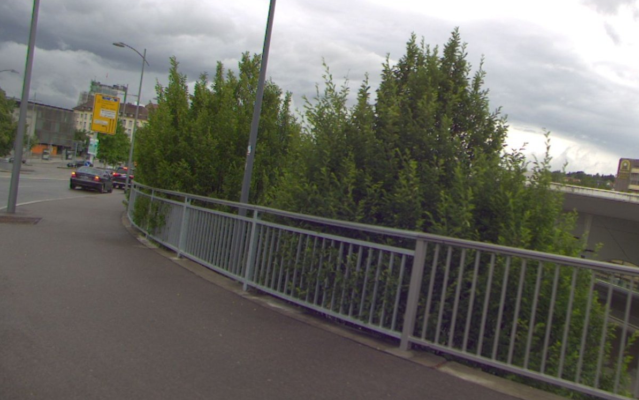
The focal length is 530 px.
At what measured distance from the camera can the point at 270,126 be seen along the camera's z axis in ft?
34.6

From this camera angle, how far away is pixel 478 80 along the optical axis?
654cm

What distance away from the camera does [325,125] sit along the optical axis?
5970 mm

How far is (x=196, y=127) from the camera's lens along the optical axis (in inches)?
387

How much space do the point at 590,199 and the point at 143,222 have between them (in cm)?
1820

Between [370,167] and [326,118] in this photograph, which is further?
[326,118]

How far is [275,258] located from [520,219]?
3039 mm

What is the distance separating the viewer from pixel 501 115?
6371 millimetres

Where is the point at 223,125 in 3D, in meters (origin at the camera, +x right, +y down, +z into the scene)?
(-1.74, -1.33, 10.13)

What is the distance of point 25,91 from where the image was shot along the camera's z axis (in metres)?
13.7

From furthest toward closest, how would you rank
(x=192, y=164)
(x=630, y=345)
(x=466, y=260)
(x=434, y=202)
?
(x=630, y=345) → (x=192, y=164) → (x=434, y=202) → (x=466, y=260)

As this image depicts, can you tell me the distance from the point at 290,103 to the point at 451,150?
5.86 metres

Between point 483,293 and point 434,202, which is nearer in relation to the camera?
point 483,293

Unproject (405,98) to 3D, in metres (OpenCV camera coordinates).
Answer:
(0.95, -1.08, 5.77)

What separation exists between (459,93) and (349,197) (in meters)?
1.98

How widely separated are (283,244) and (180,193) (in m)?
3.98

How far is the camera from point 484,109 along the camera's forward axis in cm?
623

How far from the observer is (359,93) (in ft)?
19.6

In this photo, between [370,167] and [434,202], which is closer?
[434,202]

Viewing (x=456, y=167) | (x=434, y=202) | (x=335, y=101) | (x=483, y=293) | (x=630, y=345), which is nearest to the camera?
(x=483, y=293)

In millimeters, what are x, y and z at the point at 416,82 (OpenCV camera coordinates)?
(1084, -1250, 5779)

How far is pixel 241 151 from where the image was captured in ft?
33.3

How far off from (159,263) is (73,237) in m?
3.16
